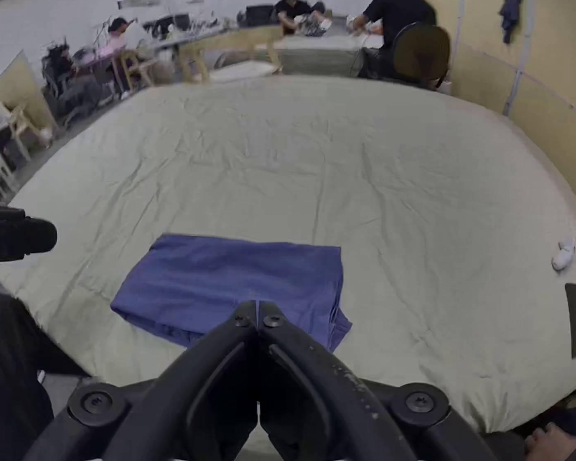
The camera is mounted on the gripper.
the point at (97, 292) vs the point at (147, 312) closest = The point at (147, 312).
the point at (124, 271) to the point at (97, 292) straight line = 6.0 cm.
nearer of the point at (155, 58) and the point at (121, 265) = The point at (121, 265).
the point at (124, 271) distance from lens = 31.1 cm.
